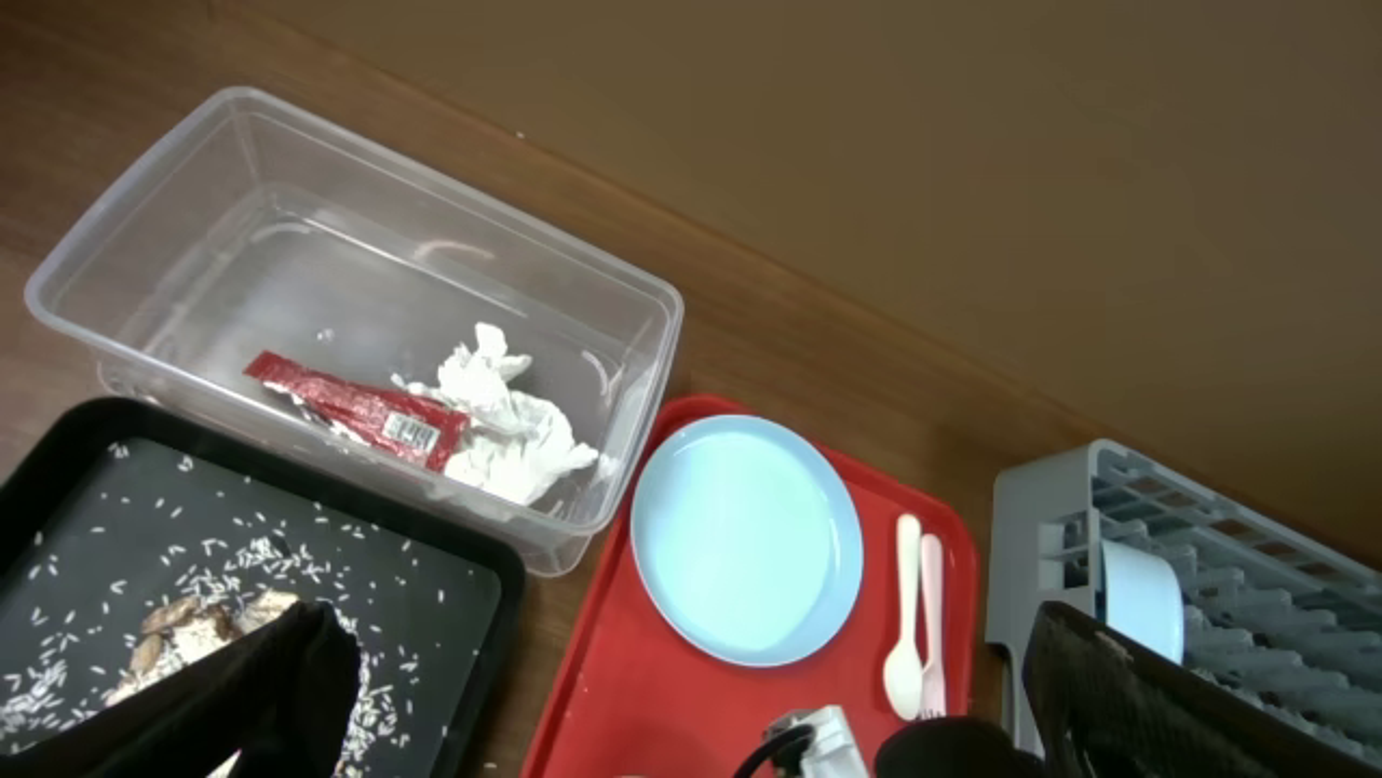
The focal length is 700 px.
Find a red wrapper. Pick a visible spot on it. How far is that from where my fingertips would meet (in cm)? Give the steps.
Where the fingertips would meet: at (684, 638), depth ≈ 9.5 cm
Red wrapper: at (404, 424), depth ≈ 44.2 cm
Forward = object depth - fingertip depth = 44.2 - 9.5 = 34.7 cm
Right of the fingertips ≈ -18.1 cm
Down from the fingertips ≈ -1.2 cm
Distance = √(forward² + right² + down²) = √(34.7² + (-18.1)² + (-1.2)²) = 39.2 cm
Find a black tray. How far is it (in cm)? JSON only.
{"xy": [126, 463], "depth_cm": 41.1}
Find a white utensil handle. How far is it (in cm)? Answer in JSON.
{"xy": [933, 554], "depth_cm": 57.5}
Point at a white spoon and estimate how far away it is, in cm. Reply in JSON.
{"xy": [903, 660], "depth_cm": 52.3}
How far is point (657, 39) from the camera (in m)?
0.51
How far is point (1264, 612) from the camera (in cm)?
65.3
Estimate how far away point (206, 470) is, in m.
0.42
